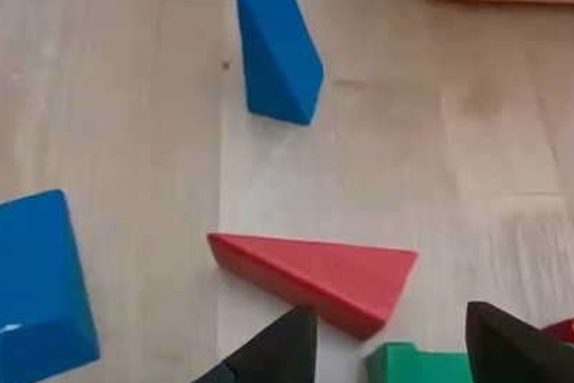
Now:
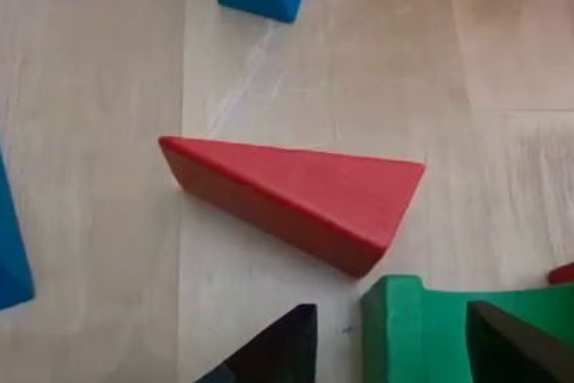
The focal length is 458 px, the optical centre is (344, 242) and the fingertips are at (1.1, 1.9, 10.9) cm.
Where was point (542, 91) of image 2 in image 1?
[518, 177]
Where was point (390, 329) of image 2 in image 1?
out of view
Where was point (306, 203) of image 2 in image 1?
[323, 285]
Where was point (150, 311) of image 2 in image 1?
[193, 368]
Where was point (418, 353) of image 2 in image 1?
out of view
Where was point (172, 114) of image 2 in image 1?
[211, 203]
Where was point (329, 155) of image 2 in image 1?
[341, 245]
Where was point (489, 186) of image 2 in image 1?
[474, 261]
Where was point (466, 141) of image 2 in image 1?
[455, 221]
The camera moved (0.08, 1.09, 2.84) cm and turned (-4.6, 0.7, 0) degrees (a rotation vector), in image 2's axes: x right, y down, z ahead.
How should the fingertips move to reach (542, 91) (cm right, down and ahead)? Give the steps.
In image 1: (518, 177)
Lens distortion: small
With the camera's turn undone = (518, 177) rotated by (4.6, -0.7, 0) degrees = (514, 139)
Shift in y = 139 - 91 = 48 px
Pixels from centre = 139 - 242 = -103 px
Depth = (focal length * move down - pixels from centre * move ahead) / shift = (458 * 1.09 - (-103) * 2.84) / 48 = (499.22 - (-292.52)) / 48 = 791.74 / 48 = 16.5 cm
Right of the camera = (x - centre x) * depth / focal length = (542 - 344) * 16.5 / 458 = 7.1 cm
Down from the camera = (y - centre y) * depth / focal length = (91 - 242) * 16.5 / 458 = -5.4 cm
From the fingertips = (right, down, depth) - fingertips = (7.1, -5.4, 16.5) - (1.1, 1.9, 10.9) = (6.0, -7.3, 5.6) cm
Between the fingers? no
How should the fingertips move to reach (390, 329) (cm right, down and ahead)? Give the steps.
In image 1: out of view, so can't triangulate
Depth ≈ 10.4 cm
Right of the camera = (x - centre x) * depth / focal length = (390 - 344) * 10.4 / 458 = 1.0 cm
Down from the camera = (y - centre y) * depth / focal length = (329 - 242) * 10.4 / 458 = 2.0 cm
From the fingertips = (right, down, depth) - fingertips = (1.0, 2.0, 10.4) - (1.1, 1.9, 10.9) = (-0.1, 0.1, -0.5) cm
Between the fingers? yes
